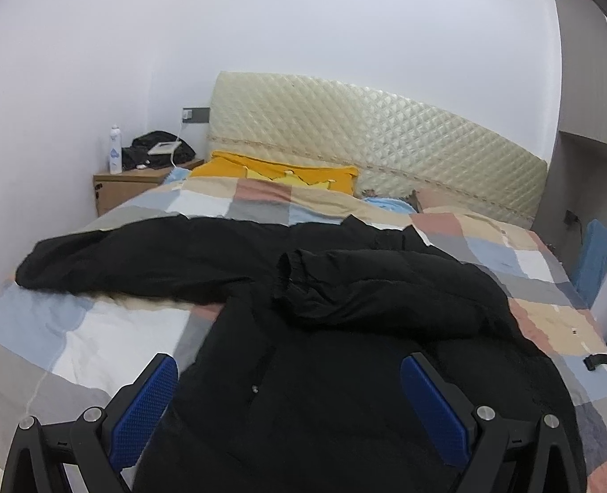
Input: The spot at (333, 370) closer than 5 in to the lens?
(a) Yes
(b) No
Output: (b)
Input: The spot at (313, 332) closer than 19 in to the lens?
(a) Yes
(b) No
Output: (a)
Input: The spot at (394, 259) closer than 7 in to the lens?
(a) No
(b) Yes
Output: (a)
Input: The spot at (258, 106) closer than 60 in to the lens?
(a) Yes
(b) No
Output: (a)
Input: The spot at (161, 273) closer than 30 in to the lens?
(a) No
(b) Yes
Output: (b)
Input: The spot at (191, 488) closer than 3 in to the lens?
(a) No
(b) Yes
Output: (a)
